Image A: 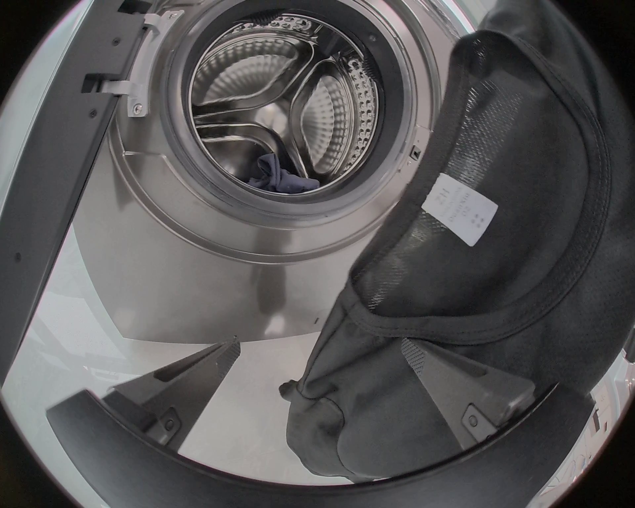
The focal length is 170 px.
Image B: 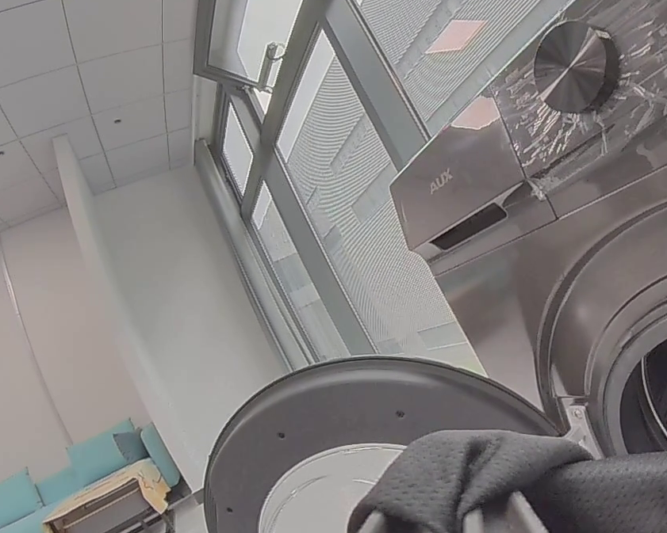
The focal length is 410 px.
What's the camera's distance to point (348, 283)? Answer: Depth: 2762 millimetres.
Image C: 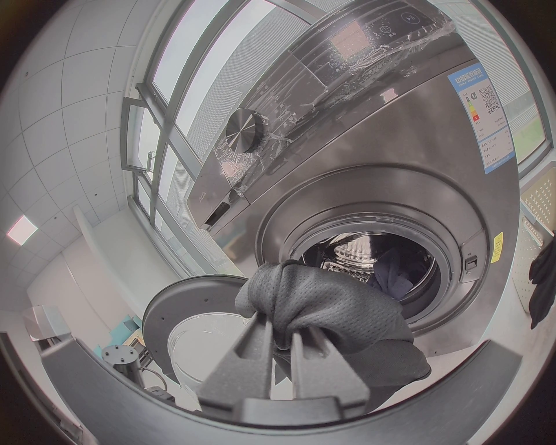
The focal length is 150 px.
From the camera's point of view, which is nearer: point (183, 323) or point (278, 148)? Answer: The closer one is point (278, 148).
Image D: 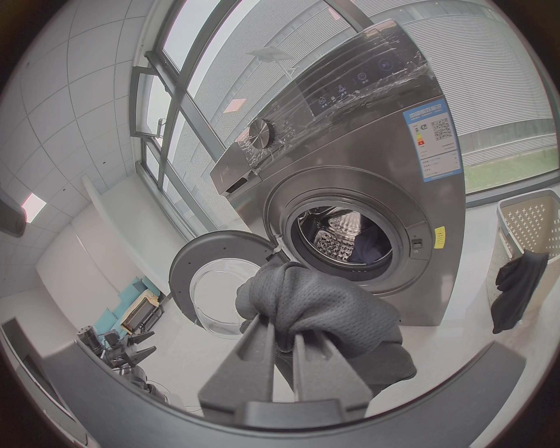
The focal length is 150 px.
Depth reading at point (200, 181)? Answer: Close to 2041 millimetres.
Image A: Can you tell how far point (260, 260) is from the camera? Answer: Roughly 242 millimetres from the viewpoint.
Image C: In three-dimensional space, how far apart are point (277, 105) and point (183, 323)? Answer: 449 millimetres
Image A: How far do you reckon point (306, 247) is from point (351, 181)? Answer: Approximately 137 millimetres.
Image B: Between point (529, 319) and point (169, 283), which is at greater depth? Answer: I'd go with point (169, 283).
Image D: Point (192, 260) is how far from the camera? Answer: It's 426 millimetres away.
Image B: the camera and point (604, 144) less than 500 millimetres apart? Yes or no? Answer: yes
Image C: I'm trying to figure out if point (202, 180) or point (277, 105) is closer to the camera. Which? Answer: I'd say point (277, 105).
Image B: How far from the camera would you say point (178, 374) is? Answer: It's 3660 millimetres away.
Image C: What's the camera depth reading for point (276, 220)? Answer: It's roughly 254 millimetres from the lens.
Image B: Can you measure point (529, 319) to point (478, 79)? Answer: Estimated: 1117 millimetres.
